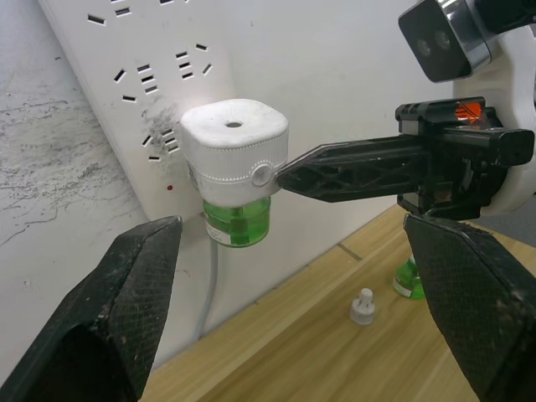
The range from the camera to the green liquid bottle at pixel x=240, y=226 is 19.1 cm.
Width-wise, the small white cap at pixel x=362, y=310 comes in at 2.5 cm.
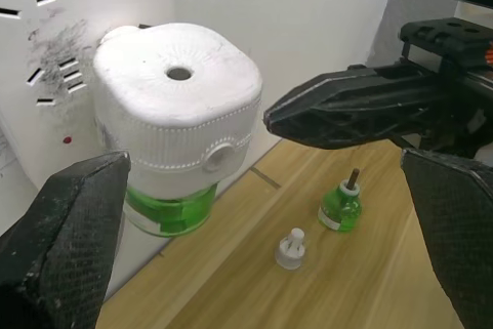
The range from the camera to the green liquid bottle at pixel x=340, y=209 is 41.9 cm.
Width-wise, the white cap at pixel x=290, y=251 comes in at 2.6 cm.
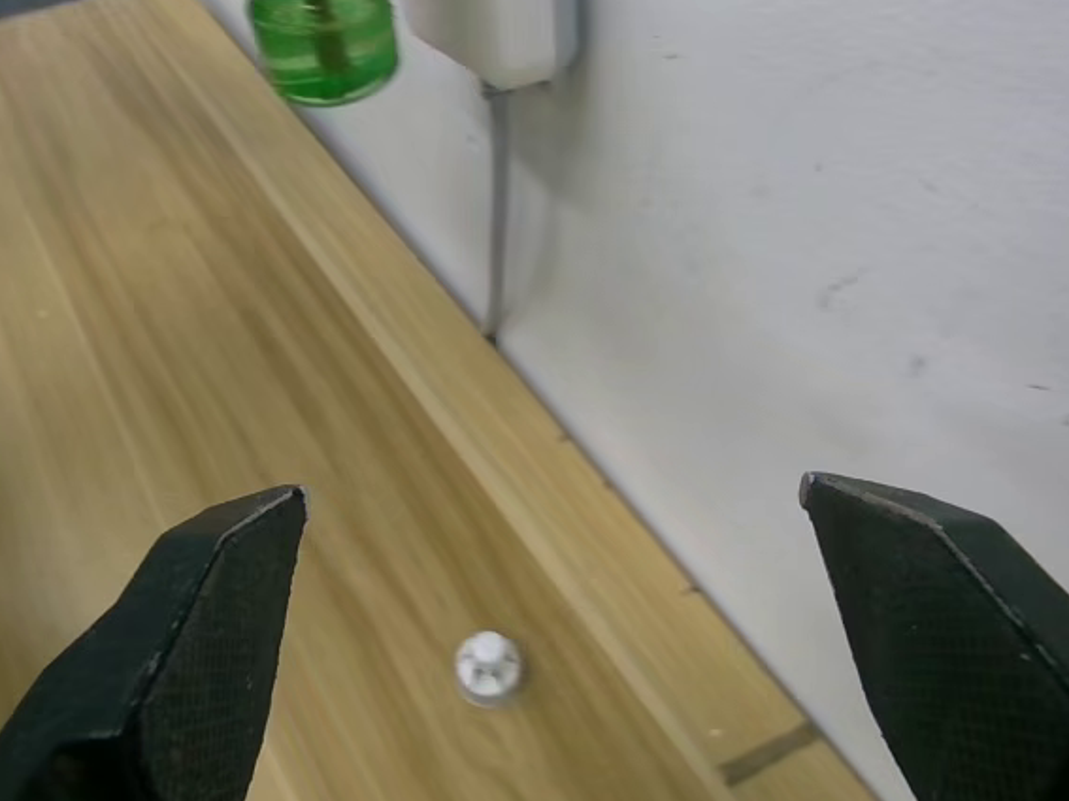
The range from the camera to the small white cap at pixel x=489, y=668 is 29.0 cm.
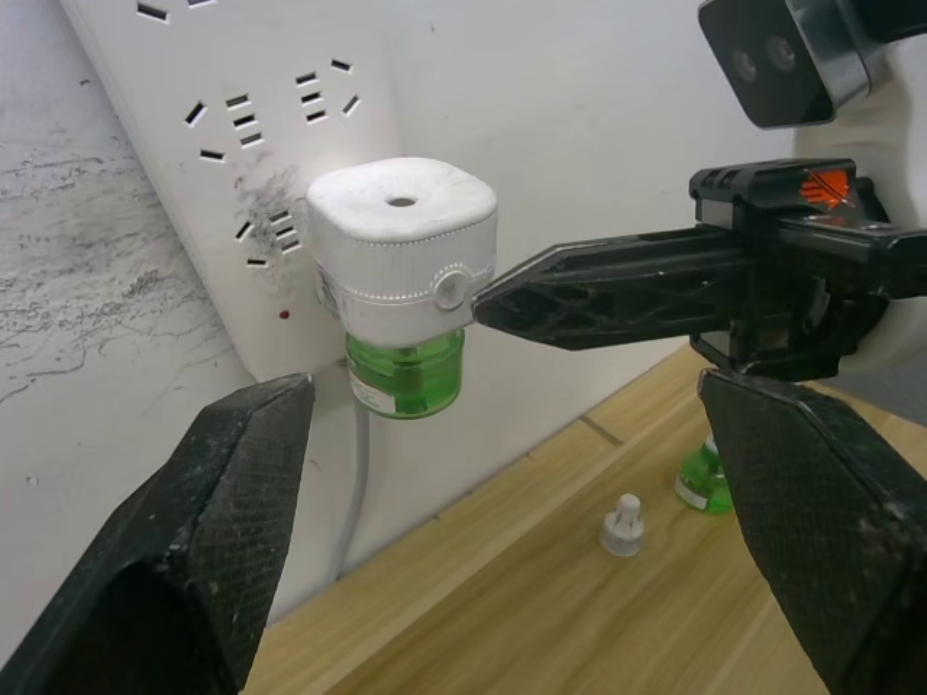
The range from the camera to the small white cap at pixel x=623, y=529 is 35.7 cm.
